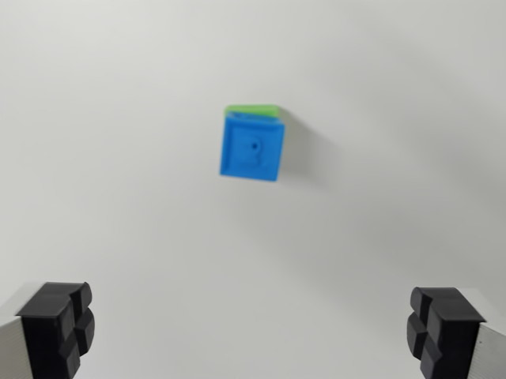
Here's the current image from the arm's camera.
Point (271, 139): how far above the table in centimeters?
9.9cm.

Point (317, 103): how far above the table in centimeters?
0.0cm.

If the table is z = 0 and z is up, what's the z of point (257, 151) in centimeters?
10.1cm.

